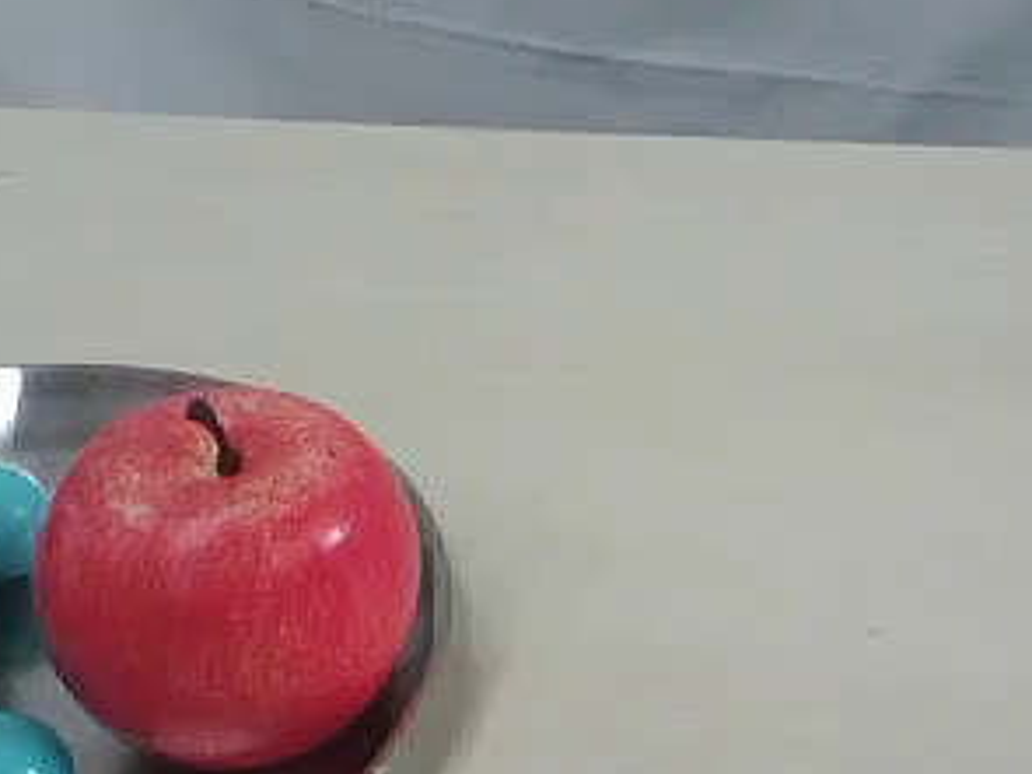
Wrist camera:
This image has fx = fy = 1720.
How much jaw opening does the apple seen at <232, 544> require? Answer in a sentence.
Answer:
To grasp the apple seen at <232, 544>, the gripper must open about 7.9 cm.
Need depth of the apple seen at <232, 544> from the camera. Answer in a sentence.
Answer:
The range from the camera to the apple seen at <232, 544> is 35.4 cm.
